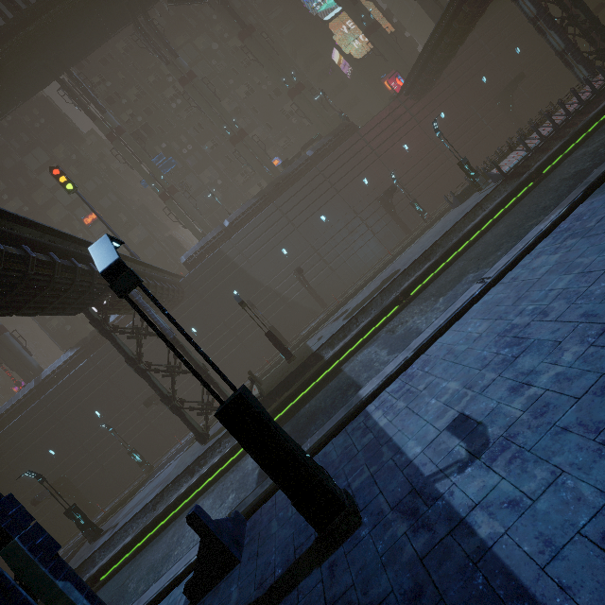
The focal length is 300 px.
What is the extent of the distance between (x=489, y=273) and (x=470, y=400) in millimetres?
5893

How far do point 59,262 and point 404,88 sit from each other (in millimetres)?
35884

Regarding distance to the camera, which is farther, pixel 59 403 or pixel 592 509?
pixel 59 403

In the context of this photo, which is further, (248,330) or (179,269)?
(179,269)

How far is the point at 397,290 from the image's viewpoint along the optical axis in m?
17.0

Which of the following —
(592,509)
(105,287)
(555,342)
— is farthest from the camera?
(105,287)

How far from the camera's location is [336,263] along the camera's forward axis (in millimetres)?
31969

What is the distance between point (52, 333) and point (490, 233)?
158 feet

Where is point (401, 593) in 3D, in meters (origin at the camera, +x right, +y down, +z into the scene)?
(1.01, 2.97, 3.09)

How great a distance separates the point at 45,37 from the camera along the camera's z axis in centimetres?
2964

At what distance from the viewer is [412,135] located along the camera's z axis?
33.3 m

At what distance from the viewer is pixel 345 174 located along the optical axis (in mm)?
32375

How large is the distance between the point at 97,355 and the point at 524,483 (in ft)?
115

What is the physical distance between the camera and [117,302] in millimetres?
19109

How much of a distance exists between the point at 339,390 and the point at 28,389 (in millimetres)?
33656

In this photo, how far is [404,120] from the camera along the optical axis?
33062mm

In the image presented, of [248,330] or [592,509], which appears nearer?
[592,509]

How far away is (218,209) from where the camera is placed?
134ft

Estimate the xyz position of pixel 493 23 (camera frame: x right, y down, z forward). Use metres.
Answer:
(21.69, -31.66, 34.28)

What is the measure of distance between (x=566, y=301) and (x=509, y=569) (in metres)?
4.15

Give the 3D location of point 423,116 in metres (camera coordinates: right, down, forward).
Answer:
(13.25, -20.42, 33.25)

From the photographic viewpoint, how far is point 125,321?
30625 millimetres

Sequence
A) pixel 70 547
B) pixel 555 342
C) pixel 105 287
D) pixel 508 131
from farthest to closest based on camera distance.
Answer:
pixel 508 131, pixel 70 547, pixel 105 287, pixel 555 342
